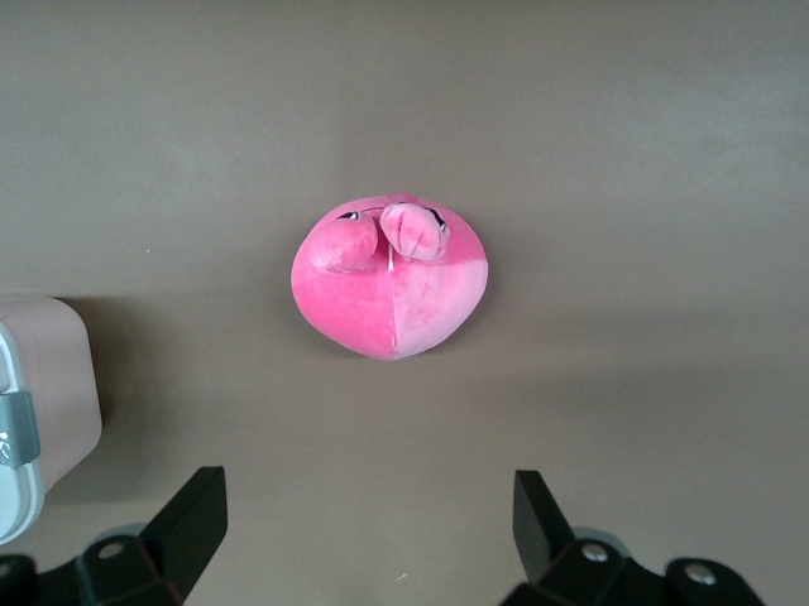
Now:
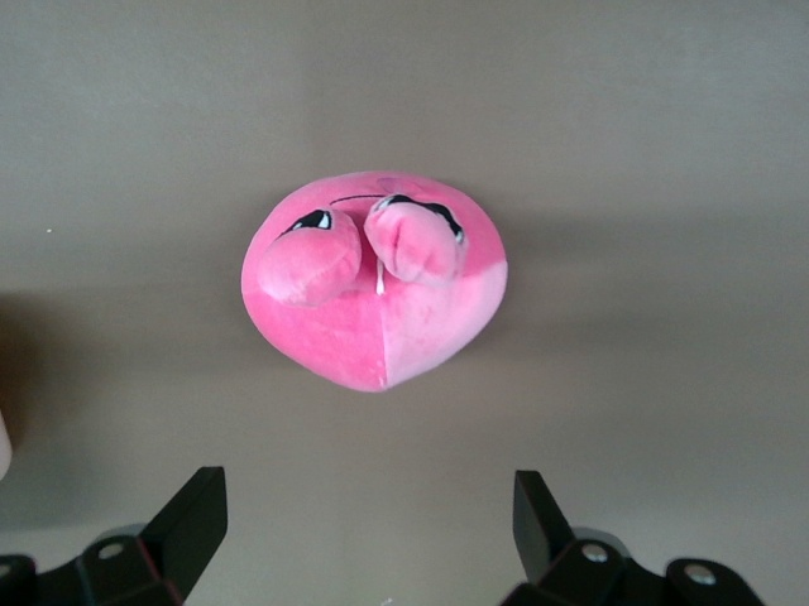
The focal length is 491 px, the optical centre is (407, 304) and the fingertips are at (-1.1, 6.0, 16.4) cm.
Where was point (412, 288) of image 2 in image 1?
[413, 267]
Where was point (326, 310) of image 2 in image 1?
[353, 285]
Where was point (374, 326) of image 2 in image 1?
[387, 294]
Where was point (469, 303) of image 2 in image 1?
[457, 285]
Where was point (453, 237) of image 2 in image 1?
[437, 225]
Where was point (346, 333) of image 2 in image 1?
[367, 303]
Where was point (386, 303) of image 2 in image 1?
[395, 277]
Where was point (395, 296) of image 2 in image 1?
[401, 272]
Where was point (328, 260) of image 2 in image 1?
[355, 236]
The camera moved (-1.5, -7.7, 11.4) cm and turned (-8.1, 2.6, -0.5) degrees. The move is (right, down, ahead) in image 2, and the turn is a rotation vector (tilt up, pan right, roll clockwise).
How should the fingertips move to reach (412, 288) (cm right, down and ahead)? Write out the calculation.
Match in image 1: (413, 267)
Lens distortion: small
Corrected for the turn = (413, 267) rotated by (8.1, -2.6, 0.5) degrees = (391, 196)
Parallax in y = 196 - 288 = -92 px
Pixels from centre = 196 - 304 = -108 px
Depth = (focal length * move down - pixels from centre * move ahead) / parallax = (491 * (-7.7) - (-108) * 11.4) / (-92) = (-3780.7 - (-1231.2)) / (-92) = -2549.5 / (-92) = 27.7 cm
Right of the camera = (x - centre x) * depth / focal length = (412 - 407) * 27.7 / 491 = 0.3 cm
Down from the camera = (y - centre y) * depth / focal length = (288 - 304) * 27.7 / 491 = -0.9 cm
From the fingertips = (right, down, depth) - fingertips = (0.3, -0.9, 27.7) - (-1.1, 6.0, 16.4) = (1.4, -6.9, 11.3) cm
Between the fingers? no
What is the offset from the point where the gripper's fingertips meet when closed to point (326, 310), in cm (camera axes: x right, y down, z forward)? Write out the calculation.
Match in image 1: (353, 285)
Lens distortion: small
Corrected for the turn = (353, 285) rotated by (8.1, -2.6, 0.5) degrees = (330, 214)
Parallax in y = 214 - 310 = -96 px
Pixels from centre = 214 - 304 = -90 px
Depth = (focal length * move down - pixels from centre * move ahead) / parallax = (491 * (-7.7) - (-90) * 11.4) / (-96) = (-3780.7 - (-1026)) / (-96) = -2754.7 / (-96) = 28.7 cm
Right of the camera = (x - centre x) * depth / focal length = (326 - 407) * 28.7 / 491 = -4.7 cm
Down from the camera = (y - centre y) * depth / focal length = (310 - 304) * 28.7 / 491 = 0.4 cm
From the fingertips = (right, down, depth) - fingertips = (-4.7, 0.4, 28.7) - (-1.1, 6.0, 16.4) = (-3.6, -5.6, 12.3) cm
Between the fingers? no
